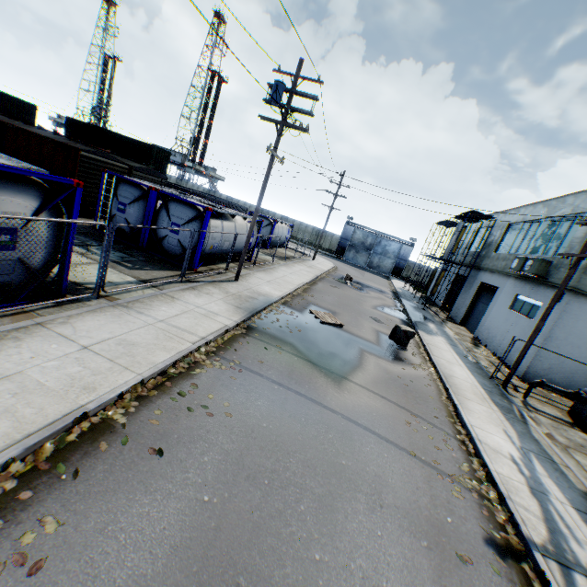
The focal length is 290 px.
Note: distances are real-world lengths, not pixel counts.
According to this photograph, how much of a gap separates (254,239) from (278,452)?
1561 centimetres

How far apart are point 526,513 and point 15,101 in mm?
50923

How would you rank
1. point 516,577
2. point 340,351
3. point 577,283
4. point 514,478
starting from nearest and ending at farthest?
point 516,577 < point 514,478 < point 340,351 < point 577,283

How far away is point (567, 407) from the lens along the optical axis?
12.7m

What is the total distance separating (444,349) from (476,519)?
37.0ft

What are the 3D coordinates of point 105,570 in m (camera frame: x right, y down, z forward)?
(-2.00, 2.95, 3.13)

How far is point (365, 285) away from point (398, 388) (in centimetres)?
2080

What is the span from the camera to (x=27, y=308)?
22.1ft

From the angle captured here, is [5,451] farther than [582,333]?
No

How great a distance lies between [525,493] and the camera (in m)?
6.42

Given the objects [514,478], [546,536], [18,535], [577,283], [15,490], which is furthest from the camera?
[577,283]

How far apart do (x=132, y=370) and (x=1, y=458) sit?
7.86 feet

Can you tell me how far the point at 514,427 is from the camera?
30.9 ft

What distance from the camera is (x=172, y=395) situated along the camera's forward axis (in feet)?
19.5

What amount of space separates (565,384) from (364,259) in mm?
36541

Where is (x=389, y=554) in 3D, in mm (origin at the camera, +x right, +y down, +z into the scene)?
(1418, 3842, 4335)

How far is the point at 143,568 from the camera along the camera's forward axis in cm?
326

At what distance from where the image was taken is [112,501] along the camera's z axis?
3.78 metres

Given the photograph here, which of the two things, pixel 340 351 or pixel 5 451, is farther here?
pixel 340 351

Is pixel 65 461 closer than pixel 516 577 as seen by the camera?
Yes

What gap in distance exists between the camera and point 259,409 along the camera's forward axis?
6.41 meters

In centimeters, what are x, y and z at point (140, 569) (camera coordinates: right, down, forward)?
(-169, 303, 324)

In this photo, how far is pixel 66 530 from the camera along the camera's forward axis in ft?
11.0
